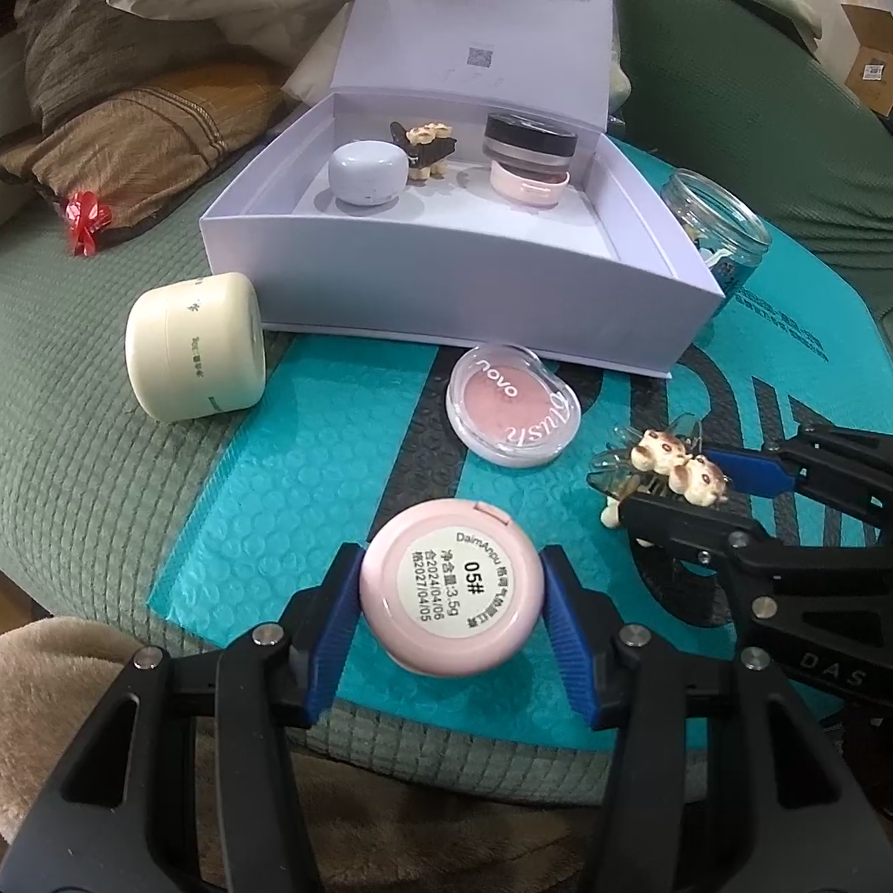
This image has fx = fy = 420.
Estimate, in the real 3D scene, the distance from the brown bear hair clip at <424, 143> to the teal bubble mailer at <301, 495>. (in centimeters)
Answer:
24.6
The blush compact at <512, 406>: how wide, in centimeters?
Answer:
5.7
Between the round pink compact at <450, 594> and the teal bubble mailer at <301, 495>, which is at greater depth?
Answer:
teal bubble mailer
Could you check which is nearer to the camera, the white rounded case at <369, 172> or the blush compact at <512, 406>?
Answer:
blush compact
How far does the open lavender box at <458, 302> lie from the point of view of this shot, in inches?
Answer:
6.6
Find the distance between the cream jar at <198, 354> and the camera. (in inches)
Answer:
4.9
